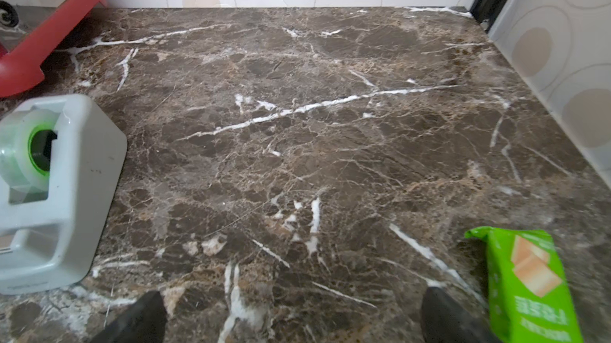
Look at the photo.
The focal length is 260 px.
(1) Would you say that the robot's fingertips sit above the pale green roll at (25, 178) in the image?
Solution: No.
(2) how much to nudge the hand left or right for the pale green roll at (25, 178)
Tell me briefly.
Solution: Best guess: 158 mm to the left.
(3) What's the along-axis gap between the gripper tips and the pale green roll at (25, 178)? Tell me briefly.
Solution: Roughly 69 mm ahead of the tips.
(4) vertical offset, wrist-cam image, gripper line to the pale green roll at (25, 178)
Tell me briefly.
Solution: Around 6 mm up, I think.
